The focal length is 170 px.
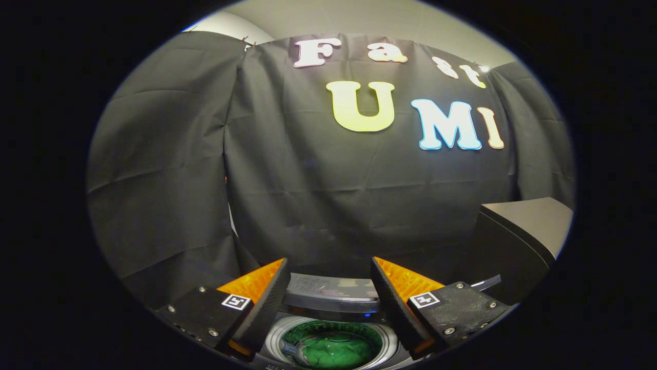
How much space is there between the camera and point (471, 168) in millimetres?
632

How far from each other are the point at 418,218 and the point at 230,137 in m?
0.937

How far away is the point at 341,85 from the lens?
653 millimetres

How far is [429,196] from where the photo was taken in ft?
2.268

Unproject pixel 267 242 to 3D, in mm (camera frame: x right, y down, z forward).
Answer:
(-293, 263, 687)

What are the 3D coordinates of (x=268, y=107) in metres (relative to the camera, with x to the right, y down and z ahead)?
(-0.283, -0.426, 0.617)

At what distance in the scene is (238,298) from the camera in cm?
6.6

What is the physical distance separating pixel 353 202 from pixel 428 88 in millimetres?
796

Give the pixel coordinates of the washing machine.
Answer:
[336,295]

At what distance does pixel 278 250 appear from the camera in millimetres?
699

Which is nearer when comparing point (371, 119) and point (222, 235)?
point (222, 235)

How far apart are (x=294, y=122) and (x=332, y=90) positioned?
0.264 meters

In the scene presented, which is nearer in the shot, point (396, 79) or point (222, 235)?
point (222, 235)

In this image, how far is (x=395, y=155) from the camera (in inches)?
27.24

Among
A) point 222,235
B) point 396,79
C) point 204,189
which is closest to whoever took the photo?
point 204,189

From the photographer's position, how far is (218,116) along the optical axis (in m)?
0.527

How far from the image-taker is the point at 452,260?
694 millimetres

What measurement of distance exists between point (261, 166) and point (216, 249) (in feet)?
1.428
